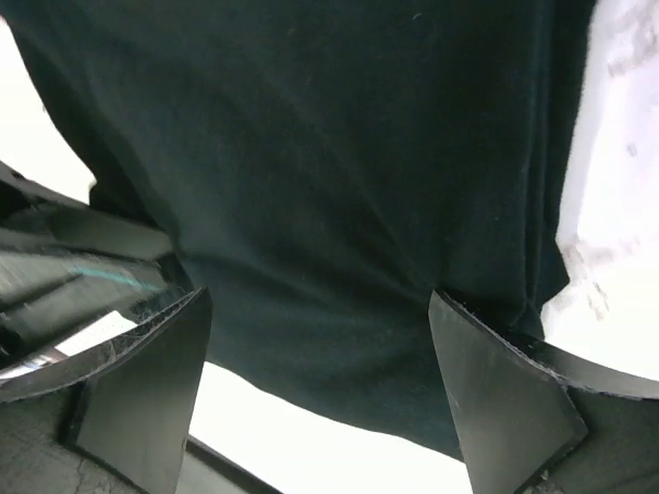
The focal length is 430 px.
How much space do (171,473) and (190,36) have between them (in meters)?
0.15

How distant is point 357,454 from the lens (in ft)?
0.78

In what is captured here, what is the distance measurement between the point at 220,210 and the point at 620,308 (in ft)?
0.49

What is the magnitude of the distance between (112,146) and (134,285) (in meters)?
0.08

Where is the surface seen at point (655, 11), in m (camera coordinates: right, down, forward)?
(0.073, -0.053, 0.094)

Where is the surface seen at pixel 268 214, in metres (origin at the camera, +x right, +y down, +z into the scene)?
(-0.025, -0.013, 0.172)

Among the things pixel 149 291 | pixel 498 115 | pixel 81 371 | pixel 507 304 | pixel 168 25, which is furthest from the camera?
pixel 149 291

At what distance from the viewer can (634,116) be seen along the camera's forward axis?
104mm

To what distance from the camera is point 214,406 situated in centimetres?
32.1

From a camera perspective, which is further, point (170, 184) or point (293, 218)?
point (170, 184)

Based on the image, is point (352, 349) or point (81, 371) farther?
point (352, 349)

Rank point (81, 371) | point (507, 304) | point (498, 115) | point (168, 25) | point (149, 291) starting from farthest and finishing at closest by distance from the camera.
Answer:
point (149, 291) → point (168, 25) → point (507, 304) → point (498, 115) → point (81, 371)

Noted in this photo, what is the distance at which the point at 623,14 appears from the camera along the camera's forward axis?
0.318ft

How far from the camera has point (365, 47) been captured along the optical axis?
12.1 centimetres

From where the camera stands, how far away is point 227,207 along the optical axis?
18.1 centimetres

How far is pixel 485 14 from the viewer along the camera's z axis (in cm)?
10.2

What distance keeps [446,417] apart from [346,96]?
0.13m

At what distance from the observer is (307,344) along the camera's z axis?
196 mm

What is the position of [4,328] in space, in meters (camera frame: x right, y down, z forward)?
(-0.142, 0.036, 0.184)

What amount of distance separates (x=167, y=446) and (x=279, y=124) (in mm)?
108

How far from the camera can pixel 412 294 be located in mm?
156

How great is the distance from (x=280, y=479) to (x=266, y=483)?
1.08 inches

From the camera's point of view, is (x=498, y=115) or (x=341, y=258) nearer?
(x=498, y=115)
